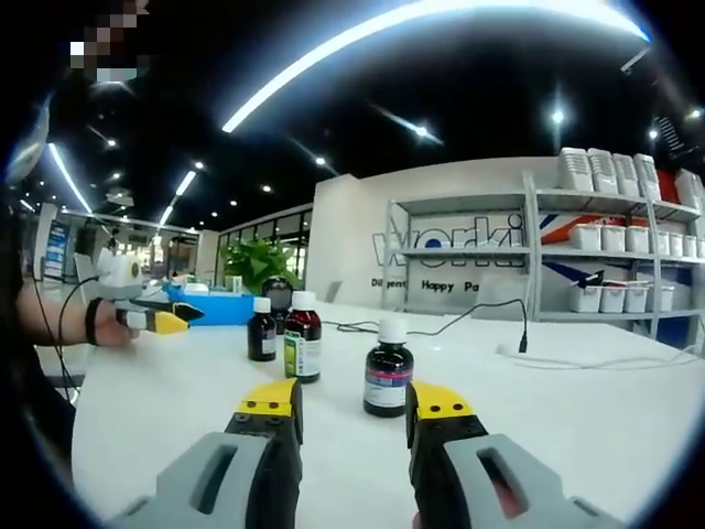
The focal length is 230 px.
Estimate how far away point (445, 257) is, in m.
2.561
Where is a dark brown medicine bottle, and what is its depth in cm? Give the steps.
Location: (302, 327)
Edges: (284, 337), (320, 337)
Size in the image = 320 - 284 = 36 px
Real size: about 4.4 cm
Depth = focal length * real size / size in the image = 230 * 4.4 / 36 = 28.1 cm
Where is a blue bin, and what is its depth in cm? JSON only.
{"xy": [224, 309], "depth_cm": 51.9}
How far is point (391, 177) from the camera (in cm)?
317.1
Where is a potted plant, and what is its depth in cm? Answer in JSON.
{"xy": [256, 259], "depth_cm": 83.6}
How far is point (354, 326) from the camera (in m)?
0.651
